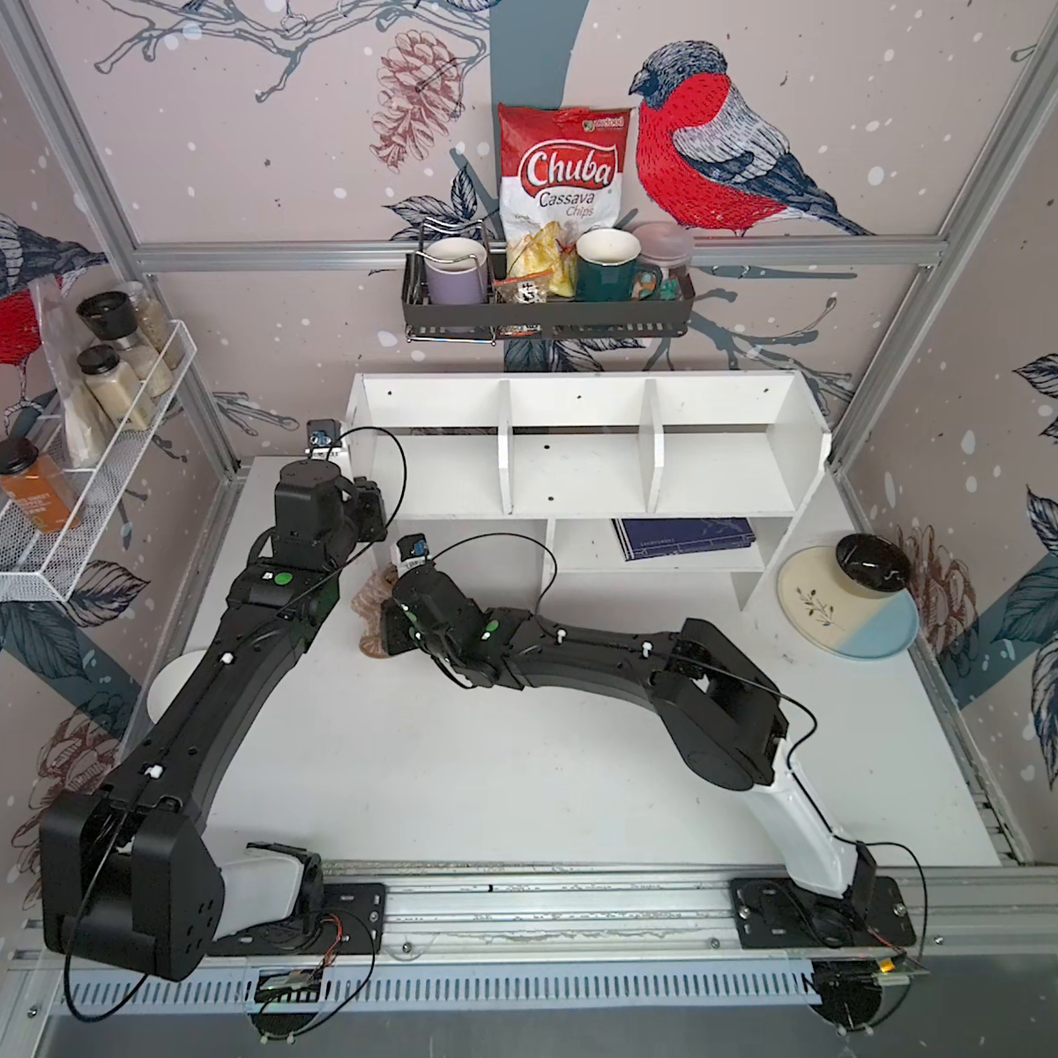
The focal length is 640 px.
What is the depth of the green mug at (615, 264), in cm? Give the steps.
Physical size ≈ 10.7 cm
Edges: (575, 264), (655, 264)
Apparent size = 655 - 575 = 80 px
Distance = focal length × physical size / apparent size = 640 × 10.7 / 80 = 85.6 cm
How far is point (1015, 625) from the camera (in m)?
0.861
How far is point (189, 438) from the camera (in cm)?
116.1
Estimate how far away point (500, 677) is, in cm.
68.8
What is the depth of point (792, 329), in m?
1.109
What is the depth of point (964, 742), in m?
0.929
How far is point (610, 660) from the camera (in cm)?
58.8
